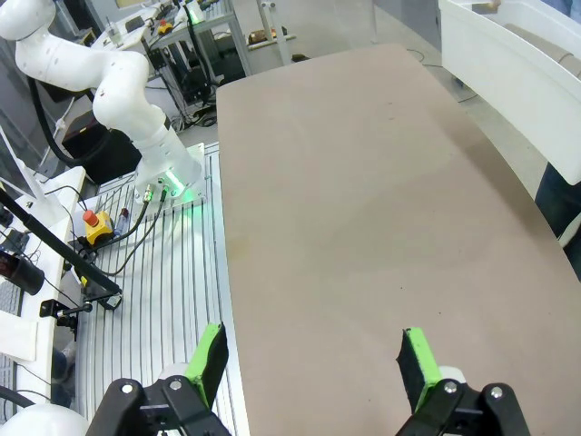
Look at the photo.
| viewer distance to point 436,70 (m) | 2.238 |
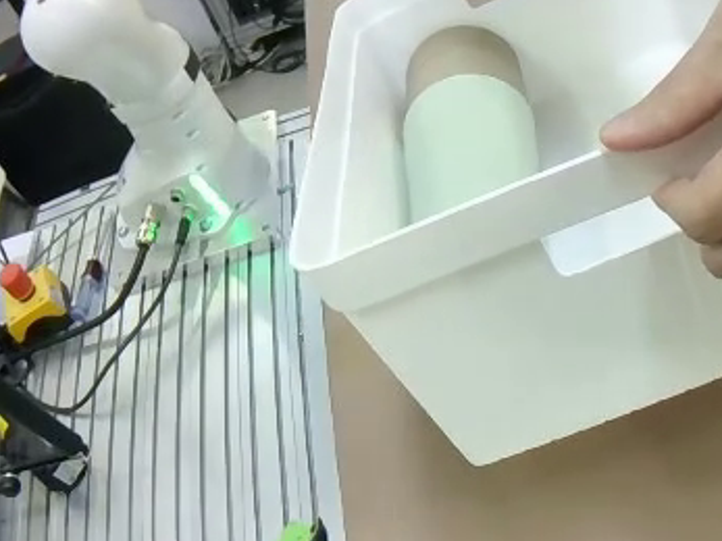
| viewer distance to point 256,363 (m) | 0.805 |
